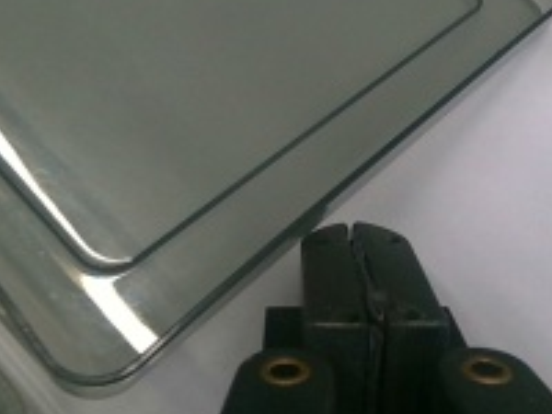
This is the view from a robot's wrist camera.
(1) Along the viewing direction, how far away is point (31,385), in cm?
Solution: 9.2 cm
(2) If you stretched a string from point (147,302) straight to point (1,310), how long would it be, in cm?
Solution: 2.3 cm
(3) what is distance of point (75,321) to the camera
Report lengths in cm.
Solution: 8.9 cm
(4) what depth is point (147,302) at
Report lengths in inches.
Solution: 4.1 in
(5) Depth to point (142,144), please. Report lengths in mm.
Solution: 113 mm
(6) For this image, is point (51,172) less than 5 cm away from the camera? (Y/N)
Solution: N
